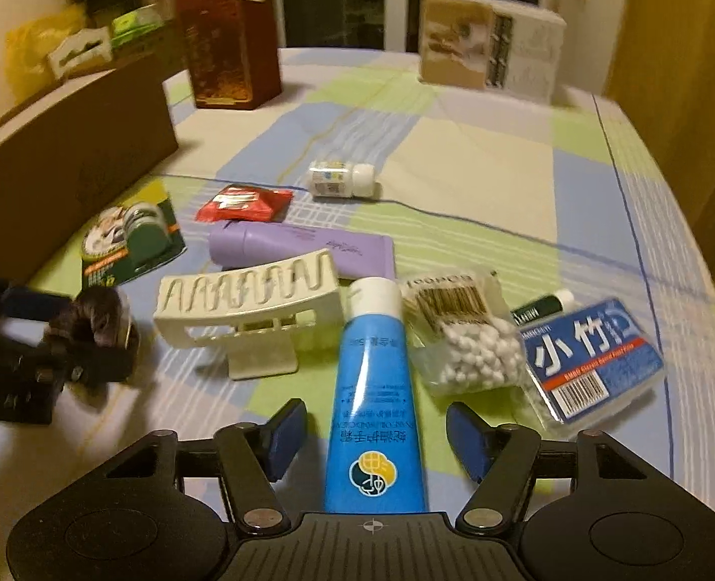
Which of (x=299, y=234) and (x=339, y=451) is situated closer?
(x=339, y=451)

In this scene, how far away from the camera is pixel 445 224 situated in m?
0.252

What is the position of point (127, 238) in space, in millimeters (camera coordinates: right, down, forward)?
(-159, -38, 219)

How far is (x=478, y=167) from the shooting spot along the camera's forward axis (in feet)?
0.989

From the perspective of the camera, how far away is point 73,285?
22.6 centimetres

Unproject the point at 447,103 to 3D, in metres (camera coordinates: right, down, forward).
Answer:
(0.107, -0.228, 0.401)

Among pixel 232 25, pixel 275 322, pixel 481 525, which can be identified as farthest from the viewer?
pixel 232 25

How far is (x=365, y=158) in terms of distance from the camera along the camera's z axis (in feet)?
1.024

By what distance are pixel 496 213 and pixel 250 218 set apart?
174 mm

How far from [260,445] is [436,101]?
433 millimetres

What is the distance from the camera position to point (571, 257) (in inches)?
9.02

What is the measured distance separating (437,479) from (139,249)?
0.232 metres

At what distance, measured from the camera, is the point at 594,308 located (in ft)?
0.525

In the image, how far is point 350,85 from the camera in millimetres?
445

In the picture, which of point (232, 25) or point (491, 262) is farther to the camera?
point (232, 25)

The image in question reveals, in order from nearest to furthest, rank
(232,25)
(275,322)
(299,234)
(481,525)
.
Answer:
1. (481,525)
2. (275,322)
3. (299,234)
4. (232,25)

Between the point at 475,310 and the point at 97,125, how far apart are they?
33.7 cm

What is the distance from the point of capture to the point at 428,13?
0.367 meters

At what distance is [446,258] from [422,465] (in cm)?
13.0

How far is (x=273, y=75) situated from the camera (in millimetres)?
403

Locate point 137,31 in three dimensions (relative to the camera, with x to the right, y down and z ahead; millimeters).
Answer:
(-737, -878, 841)

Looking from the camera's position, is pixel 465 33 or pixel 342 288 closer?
pixel 342 288

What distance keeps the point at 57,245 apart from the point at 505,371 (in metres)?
0.359
